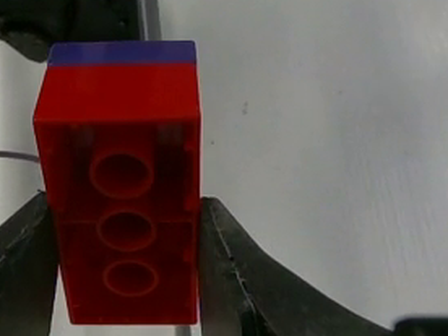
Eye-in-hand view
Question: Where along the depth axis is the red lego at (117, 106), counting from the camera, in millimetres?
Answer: 119

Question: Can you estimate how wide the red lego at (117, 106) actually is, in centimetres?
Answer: 3.1

